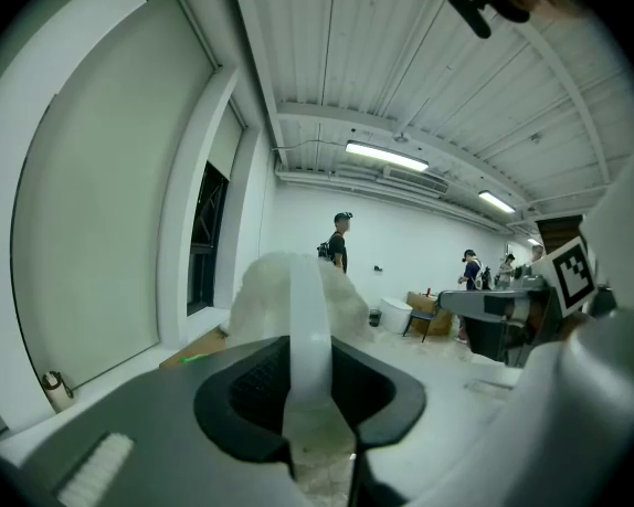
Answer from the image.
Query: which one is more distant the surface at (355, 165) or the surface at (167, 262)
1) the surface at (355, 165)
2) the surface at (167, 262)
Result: 1) the surface at (355, 165)
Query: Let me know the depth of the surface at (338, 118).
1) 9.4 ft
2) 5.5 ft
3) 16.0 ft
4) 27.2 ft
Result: 2) 5.5 ft
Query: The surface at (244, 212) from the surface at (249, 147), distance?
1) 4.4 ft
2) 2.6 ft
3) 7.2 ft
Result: 2) 2.6 ft
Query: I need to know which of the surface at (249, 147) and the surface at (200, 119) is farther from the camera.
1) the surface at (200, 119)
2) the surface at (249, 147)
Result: 2) the surface at (249, 147)
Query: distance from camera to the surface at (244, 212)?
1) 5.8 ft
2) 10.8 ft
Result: 1) 5.8 ft
